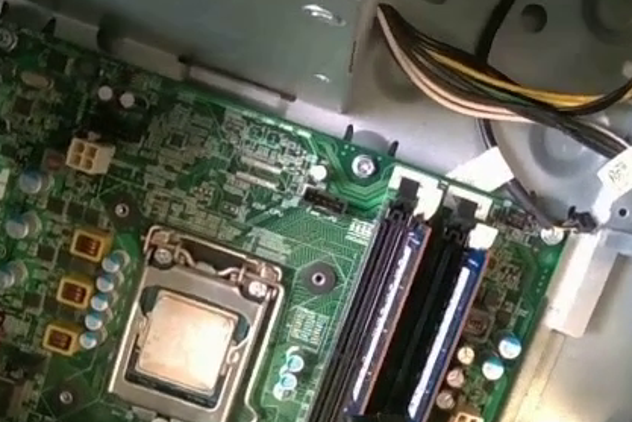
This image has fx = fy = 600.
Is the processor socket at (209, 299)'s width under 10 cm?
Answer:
Yes
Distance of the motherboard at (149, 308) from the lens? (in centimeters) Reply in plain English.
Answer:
It's 21.7 cm away.
